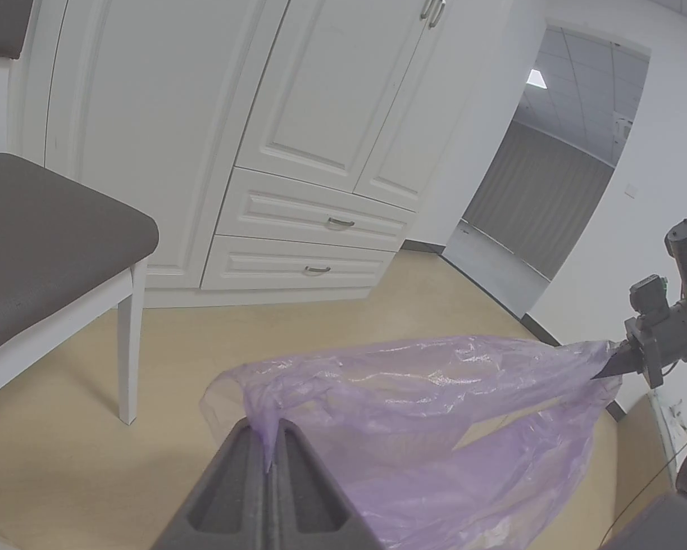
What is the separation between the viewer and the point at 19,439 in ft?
0.86

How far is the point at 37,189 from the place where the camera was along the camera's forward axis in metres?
0.21

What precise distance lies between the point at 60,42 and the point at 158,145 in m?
0.27

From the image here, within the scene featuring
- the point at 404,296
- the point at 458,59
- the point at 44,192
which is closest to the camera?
the point at 44,192

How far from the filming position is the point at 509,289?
9.967 feet

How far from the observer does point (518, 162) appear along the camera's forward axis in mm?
5508

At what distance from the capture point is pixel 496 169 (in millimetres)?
5845

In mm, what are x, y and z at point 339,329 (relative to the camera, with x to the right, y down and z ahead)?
(-11, 197, 1062)

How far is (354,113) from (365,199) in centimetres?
28.7

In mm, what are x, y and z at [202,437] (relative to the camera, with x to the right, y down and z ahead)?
(-270, 337, 498)

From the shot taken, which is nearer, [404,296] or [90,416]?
[90,416]

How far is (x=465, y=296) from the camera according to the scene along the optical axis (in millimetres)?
2131

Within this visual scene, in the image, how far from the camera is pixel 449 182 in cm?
225.1

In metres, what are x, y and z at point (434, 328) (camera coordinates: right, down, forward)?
(0.449, 0.257, 1.438)

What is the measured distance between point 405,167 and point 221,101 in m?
0.65

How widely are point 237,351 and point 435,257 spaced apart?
2.26 m

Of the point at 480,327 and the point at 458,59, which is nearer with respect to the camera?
the point at 458,59

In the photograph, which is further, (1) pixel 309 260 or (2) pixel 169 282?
(1) pixel 309 260

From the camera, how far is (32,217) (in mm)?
176

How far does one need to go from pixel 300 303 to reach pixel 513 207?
602.3cm

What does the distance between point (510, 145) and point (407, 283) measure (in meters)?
5.69

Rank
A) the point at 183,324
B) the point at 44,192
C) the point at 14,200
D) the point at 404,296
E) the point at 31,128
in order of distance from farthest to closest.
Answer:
the point at 404,296, the point at 183,324, the point at 31,128, the point at 44,192, the point at 14,200

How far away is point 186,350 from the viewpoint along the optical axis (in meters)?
0.65
